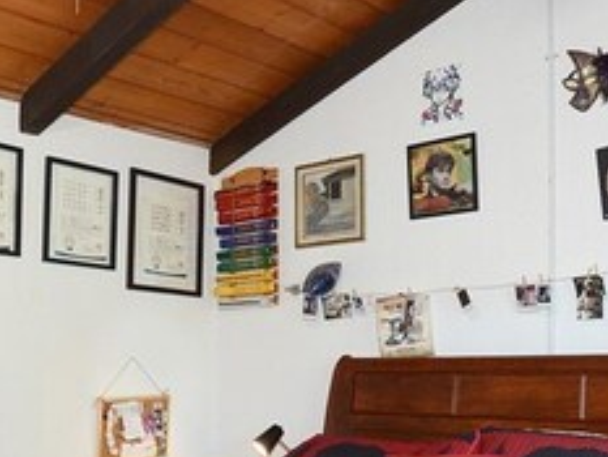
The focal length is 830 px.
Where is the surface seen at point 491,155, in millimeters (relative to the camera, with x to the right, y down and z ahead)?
(739, -273, 3372)

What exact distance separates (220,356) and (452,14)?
6.24 feet

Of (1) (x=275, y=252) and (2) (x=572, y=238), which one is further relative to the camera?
(1) (x=275, y=252)

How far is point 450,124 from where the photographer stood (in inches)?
138

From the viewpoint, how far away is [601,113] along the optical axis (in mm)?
3115

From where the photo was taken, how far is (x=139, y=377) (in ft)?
12.2

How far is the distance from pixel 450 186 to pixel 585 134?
0.57 metres

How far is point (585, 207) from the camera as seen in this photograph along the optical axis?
3.11 m

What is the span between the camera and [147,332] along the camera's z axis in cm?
379

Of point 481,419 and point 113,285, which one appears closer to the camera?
point 481,419

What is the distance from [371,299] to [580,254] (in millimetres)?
926

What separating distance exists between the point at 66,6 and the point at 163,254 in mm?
1245

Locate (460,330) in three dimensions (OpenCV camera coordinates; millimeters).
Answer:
(635, 423, 3367)

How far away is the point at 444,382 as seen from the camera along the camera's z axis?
320 cm

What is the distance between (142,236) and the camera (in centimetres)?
384

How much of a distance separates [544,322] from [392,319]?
0.66 meters

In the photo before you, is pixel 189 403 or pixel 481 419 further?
pixel 189 403

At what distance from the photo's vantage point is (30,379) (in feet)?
10.8

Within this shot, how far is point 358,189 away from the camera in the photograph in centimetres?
374

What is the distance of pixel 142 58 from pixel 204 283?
117 centimetres

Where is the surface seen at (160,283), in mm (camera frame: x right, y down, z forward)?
(-677, 268, 3890)
